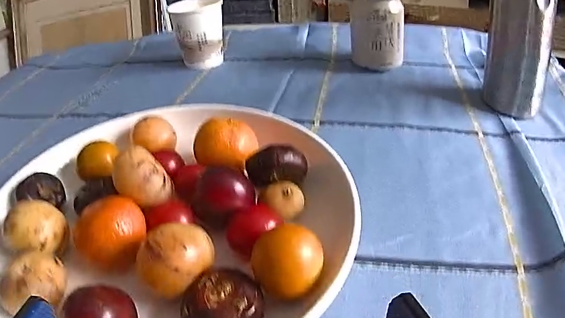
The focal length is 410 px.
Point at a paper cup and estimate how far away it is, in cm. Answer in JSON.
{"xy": [197, 32], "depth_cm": 49.8}
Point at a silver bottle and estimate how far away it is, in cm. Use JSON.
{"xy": [519, 14], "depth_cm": 29.1}
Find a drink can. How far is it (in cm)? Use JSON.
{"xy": [378, 29], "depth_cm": 42.1}
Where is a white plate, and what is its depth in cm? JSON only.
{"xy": [297, 316], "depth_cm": 18.3}
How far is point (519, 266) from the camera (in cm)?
20.8
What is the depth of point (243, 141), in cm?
29.1
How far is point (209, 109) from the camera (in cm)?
34.7
